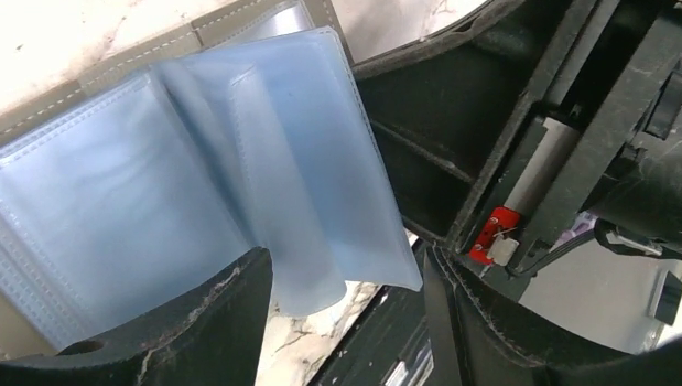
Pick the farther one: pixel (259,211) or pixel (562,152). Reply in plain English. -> Between pixel (259,211) and pixel (562,152), the greater distance from the camera belongs to pixel (259,211).
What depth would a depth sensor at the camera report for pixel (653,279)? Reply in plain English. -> In camera coordinates, pixel (653,279) has a depth of 61.8 centimeters.
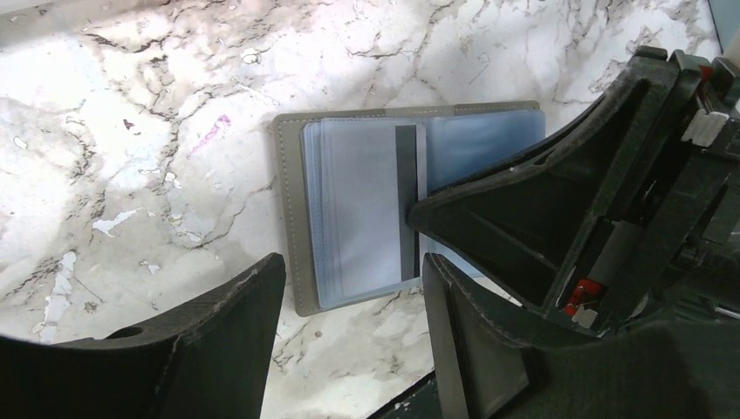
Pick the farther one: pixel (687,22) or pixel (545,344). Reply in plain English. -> Between pixel (687,22) and pixel (545,344), the greater distance from the camera belongs to pixel (687,22).
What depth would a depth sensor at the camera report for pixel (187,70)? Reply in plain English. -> In camera coordinates, pixel (187,70) has a depth of 16.7 centimeters.
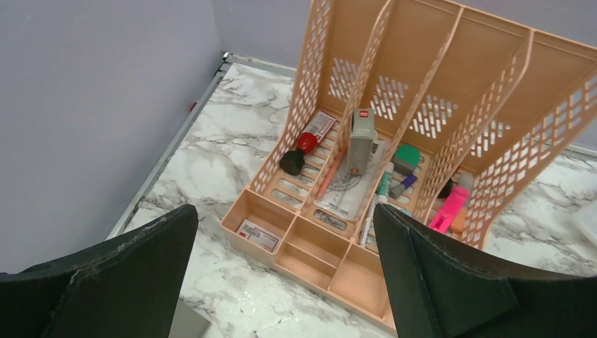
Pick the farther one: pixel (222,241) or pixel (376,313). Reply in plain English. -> Between pixel (222,241) and pixel (376,313), the greater distance from the camera belongs to pixel (222,241).
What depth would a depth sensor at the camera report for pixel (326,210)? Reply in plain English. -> In camera coordinates, pixel (326,210) has a depth of 50.5 centimeters.
